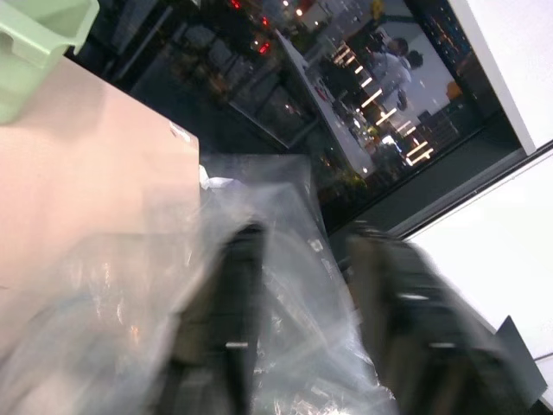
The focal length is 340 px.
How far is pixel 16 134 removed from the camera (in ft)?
1.239

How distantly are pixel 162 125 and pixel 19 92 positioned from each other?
326mm

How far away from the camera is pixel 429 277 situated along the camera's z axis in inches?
2.77

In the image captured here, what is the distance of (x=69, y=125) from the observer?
44.7 cm

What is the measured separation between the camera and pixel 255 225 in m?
0.101

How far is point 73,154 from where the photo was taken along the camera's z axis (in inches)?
16.96

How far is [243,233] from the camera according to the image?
0.087 m

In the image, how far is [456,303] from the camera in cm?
6.6

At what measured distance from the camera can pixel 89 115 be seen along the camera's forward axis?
1.591 ft

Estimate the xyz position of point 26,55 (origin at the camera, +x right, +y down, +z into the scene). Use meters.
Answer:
(-0.199, -0.123, 0.273)

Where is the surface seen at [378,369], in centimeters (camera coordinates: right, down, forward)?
(2.5, 3.7, 7.8)

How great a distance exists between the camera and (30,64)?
0.280 meters

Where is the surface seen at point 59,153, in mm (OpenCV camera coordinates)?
(-261, -67, 413)
